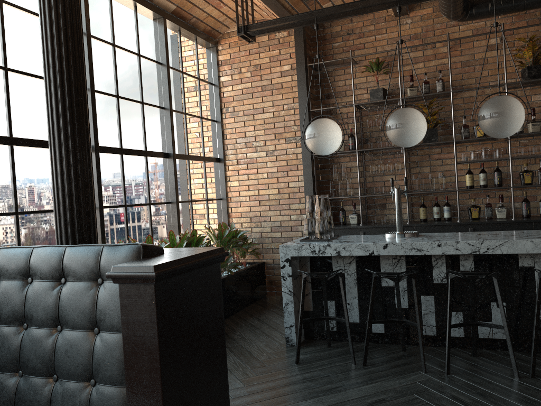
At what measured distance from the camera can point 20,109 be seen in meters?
3.58

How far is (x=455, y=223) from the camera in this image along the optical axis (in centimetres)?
528

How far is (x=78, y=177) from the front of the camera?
7.67ft

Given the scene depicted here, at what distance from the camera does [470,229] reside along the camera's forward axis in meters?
5.22

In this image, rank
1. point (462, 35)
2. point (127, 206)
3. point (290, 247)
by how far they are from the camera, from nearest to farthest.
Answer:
point (290, 247)
point (127, 206)
point (462, 35)

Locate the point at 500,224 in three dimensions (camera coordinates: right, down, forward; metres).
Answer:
(2.52, 0.24, 5.14)

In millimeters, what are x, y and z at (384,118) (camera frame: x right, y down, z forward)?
(1387, -1026, 5706)

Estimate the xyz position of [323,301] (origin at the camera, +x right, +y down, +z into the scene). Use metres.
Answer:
(0.48, 0.89, 4.21)

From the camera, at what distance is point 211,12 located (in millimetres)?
5803

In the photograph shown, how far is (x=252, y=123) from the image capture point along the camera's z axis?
6.29 meters

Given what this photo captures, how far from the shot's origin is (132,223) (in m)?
4.71

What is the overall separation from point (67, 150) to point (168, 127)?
3066 millimetres

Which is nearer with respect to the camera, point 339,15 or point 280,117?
point 339,15

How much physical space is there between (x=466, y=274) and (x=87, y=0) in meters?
3.89

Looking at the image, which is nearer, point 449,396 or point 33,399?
point 33,399

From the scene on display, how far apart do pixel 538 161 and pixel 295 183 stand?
2861mm

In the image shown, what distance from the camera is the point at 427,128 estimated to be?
554 centimetres

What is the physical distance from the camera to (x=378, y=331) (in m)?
4.03

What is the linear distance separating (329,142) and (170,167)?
2.04 meters

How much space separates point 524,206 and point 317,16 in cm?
315

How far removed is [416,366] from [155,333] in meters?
2.63

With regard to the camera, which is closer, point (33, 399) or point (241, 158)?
point (33, 399)

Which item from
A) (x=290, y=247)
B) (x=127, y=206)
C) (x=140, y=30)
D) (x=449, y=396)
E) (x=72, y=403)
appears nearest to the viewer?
(x=72, y=403)
